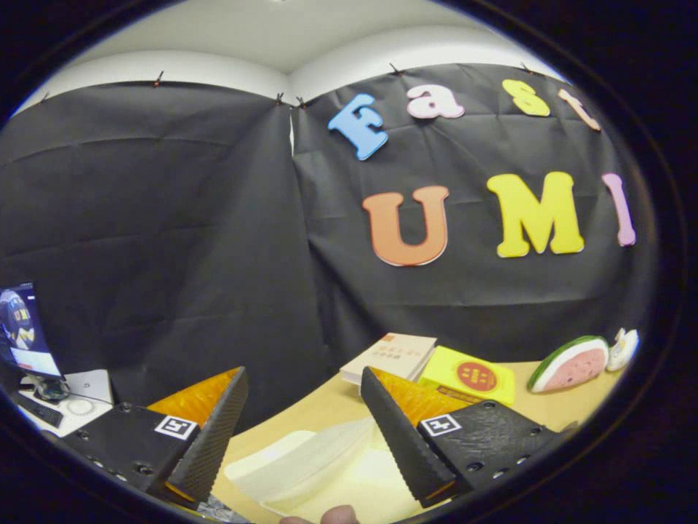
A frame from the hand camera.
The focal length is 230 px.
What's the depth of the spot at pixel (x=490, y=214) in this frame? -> 69 cm.
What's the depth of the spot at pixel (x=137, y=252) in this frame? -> 49 cm.
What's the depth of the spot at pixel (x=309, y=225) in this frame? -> 103 cm.
